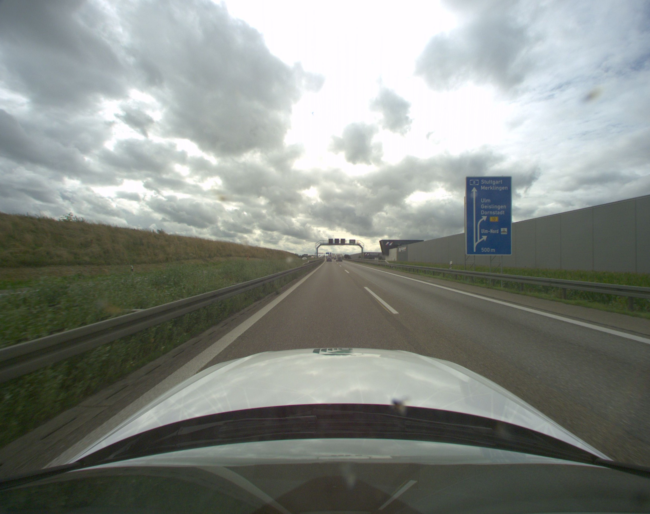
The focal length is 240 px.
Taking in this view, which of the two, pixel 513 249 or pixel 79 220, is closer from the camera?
pixel 513 249

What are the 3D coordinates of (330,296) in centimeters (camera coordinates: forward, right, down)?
(968, 2, 162)

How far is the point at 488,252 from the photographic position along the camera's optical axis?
17910 mm

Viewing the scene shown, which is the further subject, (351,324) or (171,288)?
(351,324)

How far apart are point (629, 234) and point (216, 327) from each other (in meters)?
73.3

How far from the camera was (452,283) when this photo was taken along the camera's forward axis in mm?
14256

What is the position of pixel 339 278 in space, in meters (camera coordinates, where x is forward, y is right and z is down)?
(18.52, 0.76, 1.71)

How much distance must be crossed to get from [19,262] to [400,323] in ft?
89.0

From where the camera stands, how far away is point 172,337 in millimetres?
4323

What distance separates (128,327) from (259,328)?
2.46 metres

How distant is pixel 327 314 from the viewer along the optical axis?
6.67 meters

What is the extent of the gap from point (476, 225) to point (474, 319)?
47.8 feet

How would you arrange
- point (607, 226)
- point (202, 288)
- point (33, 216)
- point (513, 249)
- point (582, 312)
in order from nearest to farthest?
point (202, 288) < point (582, 312) < point (513, 249) < point (33, 216) < point (607, 226)

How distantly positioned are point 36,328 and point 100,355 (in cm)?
71

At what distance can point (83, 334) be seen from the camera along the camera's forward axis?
280 cm

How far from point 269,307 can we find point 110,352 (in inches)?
190

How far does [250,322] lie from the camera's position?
5.88 metres

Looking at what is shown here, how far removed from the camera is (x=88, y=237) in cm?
2612

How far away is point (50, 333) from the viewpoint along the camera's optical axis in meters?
2.67

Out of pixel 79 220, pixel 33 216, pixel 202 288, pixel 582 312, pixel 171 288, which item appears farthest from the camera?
pixel 79 220

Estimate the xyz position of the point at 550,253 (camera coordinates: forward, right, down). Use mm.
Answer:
(63612, 57870, -658)

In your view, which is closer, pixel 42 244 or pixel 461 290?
pixel 461 290

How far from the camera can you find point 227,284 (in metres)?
6.75
